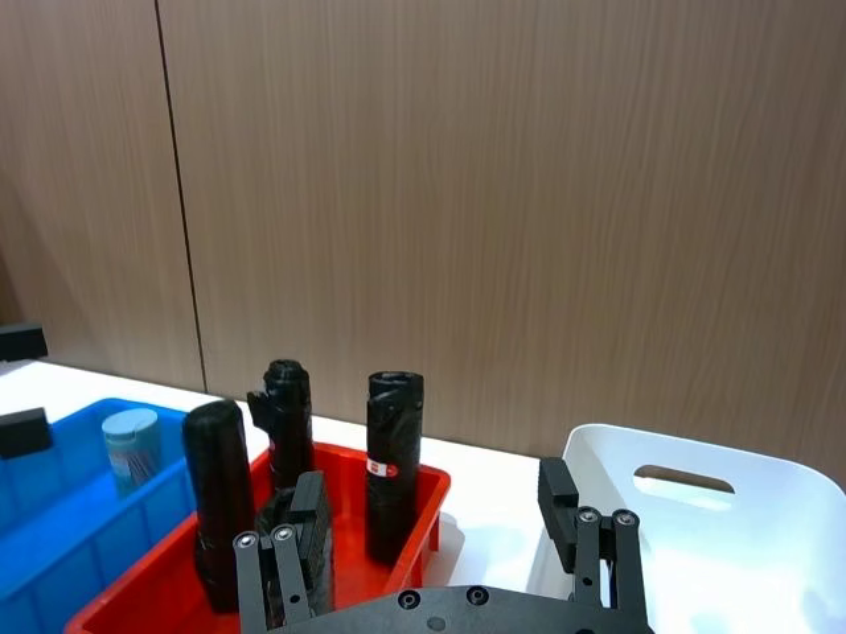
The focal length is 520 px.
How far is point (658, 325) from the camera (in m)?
0.528
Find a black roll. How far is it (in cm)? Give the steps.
Position in the image: (394, 403)
Opposite edges: (392, 563), (395, 373)
Apparent size = √((395 − 392)² + (563 − 373)²) = 190 px
True size ≈ 16.3 cm
Distance = focal length × true size ÷ apparent size = 520 × 16.3 ÷ 190 = 44.6 cm
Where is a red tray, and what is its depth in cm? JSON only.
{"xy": [156, 597], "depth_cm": 36.2}
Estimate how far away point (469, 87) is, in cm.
51.7
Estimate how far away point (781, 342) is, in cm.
49.7
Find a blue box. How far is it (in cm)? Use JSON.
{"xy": [74, 515], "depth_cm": 50.1}
